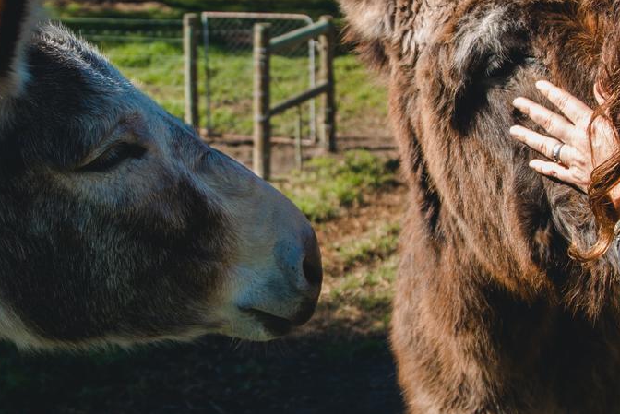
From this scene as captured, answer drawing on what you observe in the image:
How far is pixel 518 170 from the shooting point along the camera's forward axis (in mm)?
2598

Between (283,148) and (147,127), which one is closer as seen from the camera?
(147,127)

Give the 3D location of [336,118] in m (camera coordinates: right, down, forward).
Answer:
(0.32, -1.08, 10.67)

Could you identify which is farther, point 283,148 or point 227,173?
point 283,148

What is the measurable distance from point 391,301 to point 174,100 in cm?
491

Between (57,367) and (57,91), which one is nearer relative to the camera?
(57,91)

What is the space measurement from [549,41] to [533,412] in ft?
4.56

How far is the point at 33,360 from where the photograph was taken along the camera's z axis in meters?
5.51

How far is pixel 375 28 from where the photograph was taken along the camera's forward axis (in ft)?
10.2

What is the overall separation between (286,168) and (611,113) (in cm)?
747

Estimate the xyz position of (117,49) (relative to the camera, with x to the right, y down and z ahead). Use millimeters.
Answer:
(-2732, -2240, 12401)

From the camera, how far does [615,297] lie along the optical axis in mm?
2601

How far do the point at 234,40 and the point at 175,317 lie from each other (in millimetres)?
11847

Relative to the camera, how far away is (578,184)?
2.17m

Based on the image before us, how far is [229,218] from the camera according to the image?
2247 millimetres

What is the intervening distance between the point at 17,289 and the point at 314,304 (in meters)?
0.74

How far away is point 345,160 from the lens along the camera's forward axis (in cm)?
928

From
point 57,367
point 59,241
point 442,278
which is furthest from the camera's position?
point 57,367

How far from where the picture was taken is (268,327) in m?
2.33

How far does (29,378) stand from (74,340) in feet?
10.9

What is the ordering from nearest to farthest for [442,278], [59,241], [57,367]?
[59,241] → [442,278] → [57,367]

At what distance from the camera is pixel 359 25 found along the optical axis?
3157mm

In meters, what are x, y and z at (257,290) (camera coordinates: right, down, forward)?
(-0.13, 0.21, 2.27)
